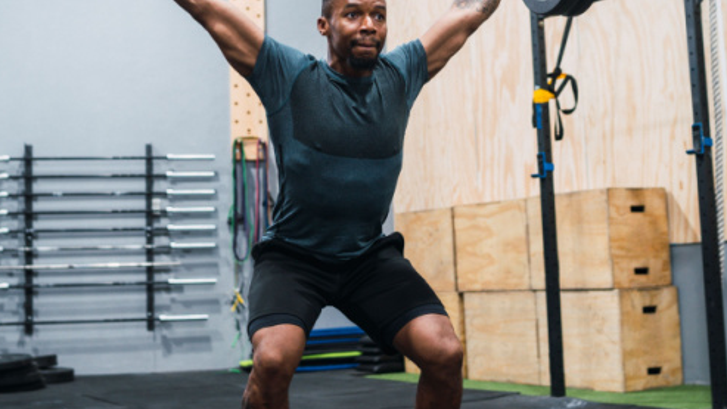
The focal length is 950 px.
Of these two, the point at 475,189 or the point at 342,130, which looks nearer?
the point at 342,130

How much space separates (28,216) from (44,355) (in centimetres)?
83

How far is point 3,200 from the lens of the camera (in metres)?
5.61

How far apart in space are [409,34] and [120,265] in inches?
93.3

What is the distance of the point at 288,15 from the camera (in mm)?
6311

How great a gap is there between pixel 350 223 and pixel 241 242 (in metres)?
4.07

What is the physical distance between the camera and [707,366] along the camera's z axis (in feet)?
14.1

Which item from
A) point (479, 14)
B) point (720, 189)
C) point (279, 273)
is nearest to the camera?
point (279, 273)

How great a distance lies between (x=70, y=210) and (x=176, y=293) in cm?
82

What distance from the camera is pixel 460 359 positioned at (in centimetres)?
196

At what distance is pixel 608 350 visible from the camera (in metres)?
4.22

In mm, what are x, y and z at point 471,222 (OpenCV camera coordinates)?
(555, 90, 4962)

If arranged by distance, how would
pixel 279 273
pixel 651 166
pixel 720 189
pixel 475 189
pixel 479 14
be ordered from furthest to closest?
pixel 475 189 → pixel 651 166 → pixel 720 189 → pixel 479 14 → pixel 279 273

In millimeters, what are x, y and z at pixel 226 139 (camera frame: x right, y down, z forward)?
(-889, -420, 6102)

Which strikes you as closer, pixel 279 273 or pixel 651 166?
pixel 279 273

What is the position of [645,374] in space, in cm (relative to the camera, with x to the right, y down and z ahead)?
(123, 74, 427)

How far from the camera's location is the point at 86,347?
571 cm

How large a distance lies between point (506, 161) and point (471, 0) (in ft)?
10.1

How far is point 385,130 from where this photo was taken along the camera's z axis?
6.80 ft

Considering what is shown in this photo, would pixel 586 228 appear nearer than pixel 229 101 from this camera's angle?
Yes

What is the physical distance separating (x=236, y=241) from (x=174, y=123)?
33.5 inches

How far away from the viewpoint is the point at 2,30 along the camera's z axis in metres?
5.73

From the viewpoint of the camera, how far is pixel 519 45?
5.28 meters
